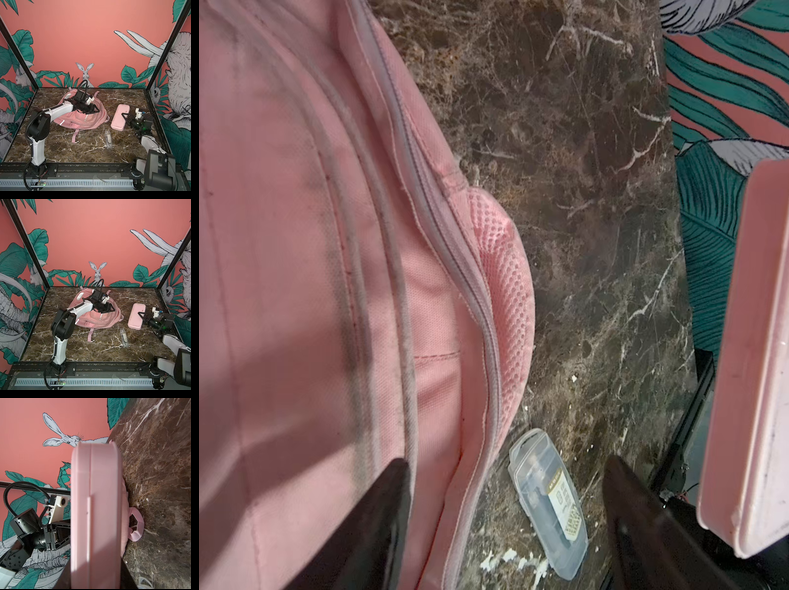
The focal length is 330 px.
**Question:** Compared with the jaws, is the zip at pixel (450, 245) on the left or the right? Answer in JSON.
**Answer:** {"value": "left"}

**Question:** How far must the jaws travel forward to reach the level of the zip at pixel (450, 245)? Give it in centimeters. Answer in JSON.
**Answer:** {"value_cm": 6.6}

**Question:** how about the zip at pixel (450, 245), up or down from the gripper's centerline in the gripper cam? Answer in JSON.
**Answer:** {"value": "up"}

